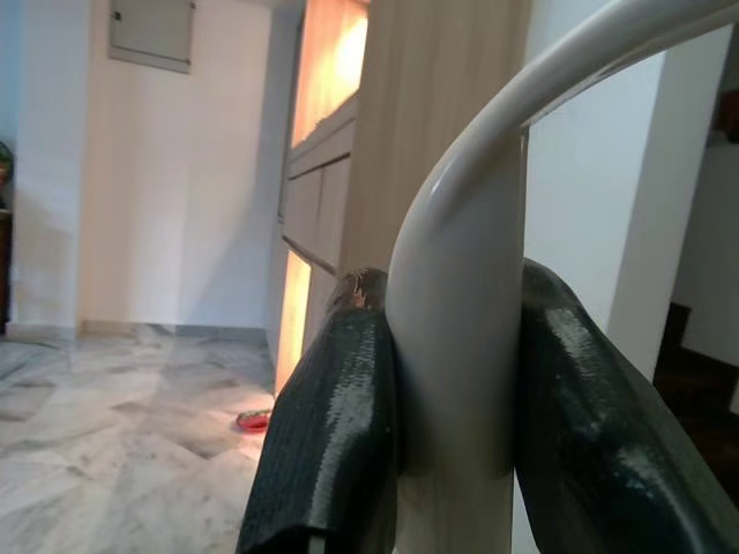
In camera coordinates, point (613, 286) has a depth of 87.9 centimeters.
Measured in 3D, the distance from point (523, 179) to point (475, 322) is 2.1 centimeters.
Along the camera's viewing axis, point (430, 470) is 7.4 centimeters out.
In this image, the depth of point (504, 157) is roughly 6.2 centimeters.
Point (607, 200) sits 91.1 centimeters from the camera.
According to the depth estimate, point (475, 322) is 6.6 centimeters from the camera.
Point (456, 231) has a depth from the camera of 6.5 centimeters.
